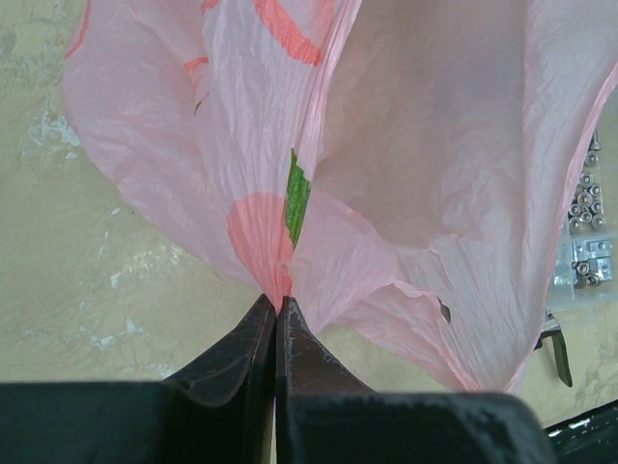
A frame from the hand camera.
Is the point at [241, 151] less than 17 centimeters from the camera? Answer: yes
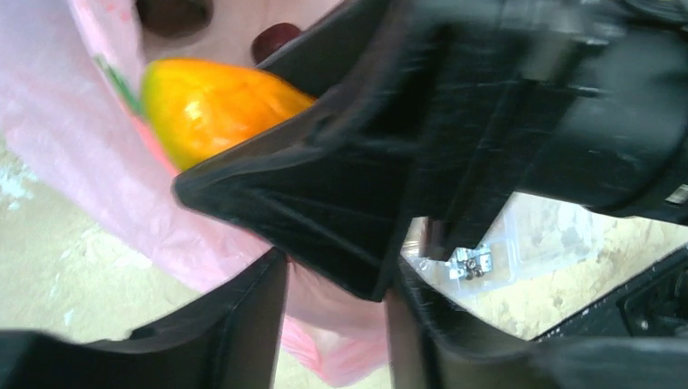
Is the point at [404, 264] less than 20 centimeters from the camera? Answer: yes
